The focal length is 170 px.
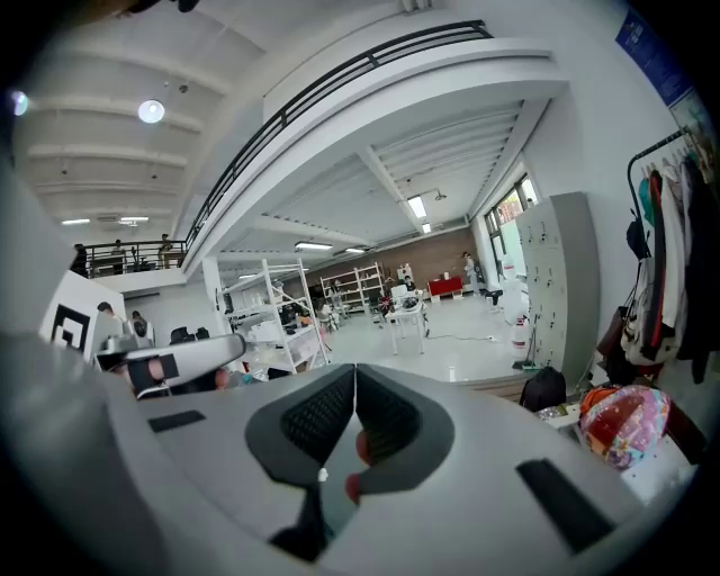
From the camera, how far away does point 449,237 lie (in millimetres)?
5173

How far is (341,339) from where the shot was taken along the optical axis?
4.451m

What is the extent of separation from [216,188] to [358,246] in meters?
4.479

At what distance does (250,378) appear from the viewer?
2.337m

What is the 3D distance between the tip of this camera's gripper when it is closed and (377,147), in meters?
2.221

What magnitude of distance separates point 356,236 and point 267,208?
368.0 centimetres

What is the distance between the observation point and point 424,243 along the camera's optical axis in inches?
217.50

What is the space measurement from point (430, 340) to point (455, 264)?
10.919ft

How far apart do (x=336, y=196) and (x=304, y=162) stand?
1365 mm

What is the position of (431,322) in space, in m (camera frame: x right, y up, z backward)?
(1.837, -1.044, -3.967)

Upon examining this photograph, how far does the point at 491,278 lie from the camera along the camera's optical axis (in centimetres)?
432.5

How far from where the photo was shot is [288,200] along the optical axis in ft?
7.833

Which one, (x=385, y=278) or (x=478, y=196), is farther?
(x=385, y=278)

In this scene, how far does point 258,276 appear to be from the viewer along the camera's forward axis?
1924 mm

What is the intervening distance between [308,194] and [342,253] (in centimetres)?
375.6

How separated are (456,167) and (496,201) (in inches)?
75.68

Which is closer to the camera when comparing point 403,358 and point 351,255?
point 403,358

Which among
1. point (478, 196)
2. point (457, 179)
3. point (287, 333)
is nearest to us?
point (287, 333)

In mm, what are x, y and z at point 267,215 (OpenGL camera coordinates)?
(-1535, 1104, -2579)

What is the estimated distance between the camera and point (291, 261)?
5751mm

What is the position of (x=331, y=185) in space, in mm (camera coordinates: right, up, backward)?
(-387, 1401, -2285)

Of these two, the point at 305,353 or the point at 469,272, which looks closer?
the point at 305,353

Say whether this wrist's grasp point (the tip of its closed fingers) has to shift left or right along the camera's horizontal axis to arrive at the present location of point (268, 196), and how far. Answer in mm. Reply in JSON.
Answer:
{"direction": "left", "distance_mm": 1009}

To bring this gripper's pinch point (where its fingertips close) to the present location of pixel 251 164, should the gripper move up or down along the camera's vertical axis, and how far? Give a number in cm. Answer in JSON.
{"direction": "up", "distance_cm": 139.1}

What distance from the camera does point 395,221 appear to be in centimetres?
458.9

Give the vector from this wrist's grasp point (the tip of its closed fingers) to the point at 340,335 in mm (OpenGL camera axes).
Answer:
(-497, -1548, -4643)

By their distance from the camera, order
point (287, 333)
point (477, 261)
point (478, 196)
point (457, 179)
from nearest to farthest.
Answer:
point (287, 333), point (457, 179), point (478, 196), point (477, 261)
